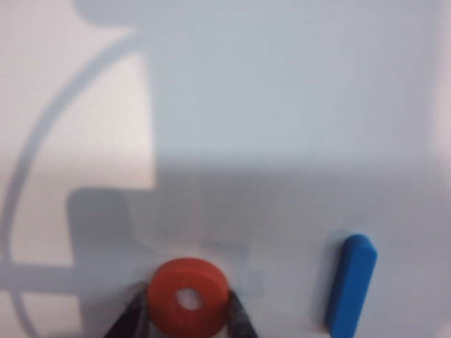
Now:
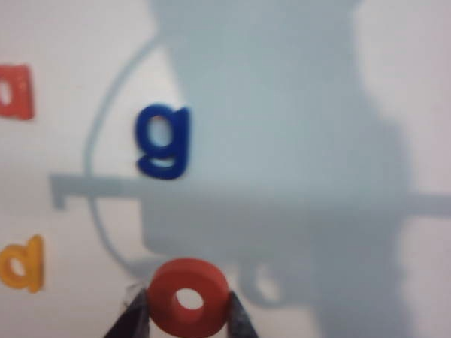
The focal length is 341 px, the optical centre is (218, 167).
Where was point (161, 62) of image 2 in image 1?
out of view
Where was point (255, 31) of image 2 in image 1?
out of view
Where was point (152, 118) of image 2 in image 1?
out of view
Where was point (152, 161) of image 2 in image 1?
out of view
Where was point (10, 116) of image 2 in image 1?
out of view
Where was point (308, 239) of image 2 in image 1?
out of view
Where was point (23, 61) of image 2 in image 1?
out of view
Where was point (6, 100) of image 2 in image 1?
out of view
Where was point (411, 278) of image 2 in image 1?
out of view
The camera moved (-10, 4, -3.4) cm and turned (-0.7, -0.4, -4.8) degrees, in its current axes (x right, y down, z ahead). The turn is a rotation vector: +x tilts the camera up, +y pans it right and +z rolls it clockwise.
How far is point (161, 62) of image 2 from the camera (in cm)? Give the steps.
Match in image 1: out of view, so can't triangulate
Estimated depth ≈ 13.8 cm
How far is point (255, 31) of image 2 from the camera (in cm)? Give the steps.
Match in image 1: out of view, so can't triangulate
Estimated depth ≈ 13.1 cm
